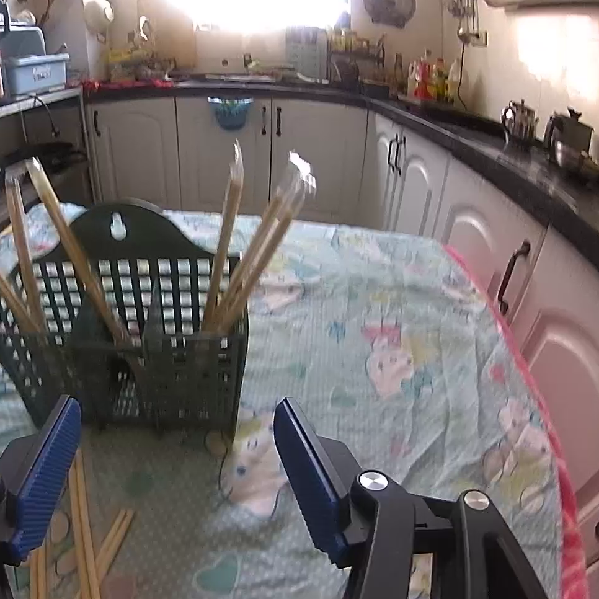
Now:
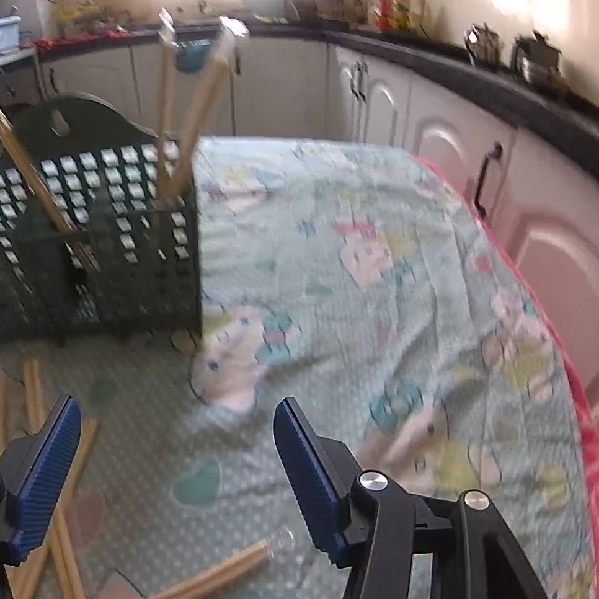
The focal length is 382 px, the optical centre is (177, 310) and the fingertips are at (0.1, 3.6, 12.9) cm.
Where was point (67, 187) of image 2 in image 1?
[120, 288]
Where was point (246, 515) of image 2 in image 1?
out of view
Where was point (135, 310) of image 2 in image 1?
[175, 414]
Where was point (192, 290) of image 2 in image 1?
[230, 403]
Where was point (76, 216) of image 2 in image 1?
[126, 314]
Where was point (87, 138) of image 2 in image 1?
[144, 245]
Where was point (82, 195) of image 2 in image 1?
[134, 296]
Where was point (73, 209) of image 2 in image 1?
[124, 308]
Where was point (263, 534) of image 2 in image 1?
out of view
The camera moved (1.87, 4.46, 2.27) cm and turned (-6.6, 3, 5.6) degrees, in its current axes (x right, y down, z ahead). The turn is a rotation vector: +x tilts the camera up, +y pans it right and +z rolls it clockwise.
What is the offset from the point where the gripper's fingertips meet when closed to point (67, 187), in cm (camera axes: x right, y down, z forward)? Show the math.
In image 1: (120, 288)
Lens distortion: too large to triangulate
Depth by eye ≈ 26.2 cm
Right of the camera ≈ -8.0 cm
Down from the camera ≈ -9.0 cm
From the fingertips = (right, down, depth) - fingertips = (-8.0, -9.0, 26.2) - (0.1, 3.6, 12.9) = (-8.1, -12.6, 13.3) cm
Between the fingers? no
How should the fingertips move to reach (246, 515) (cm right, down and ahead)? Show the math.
In image 1: out of view, so can't triangulate
Depth by eye ≈ 17.5 cm
Right of the camera ≈ 3.6 cm
Down from the camera ≈ 10.6 cm
From the fingertips = (right, down, depth) - fingertips = (3.6, 10.6, 17.5) - (0.1, 3.6, 12.9) = (3.5, 7.0, 4.6) cm
Between the fingers? no
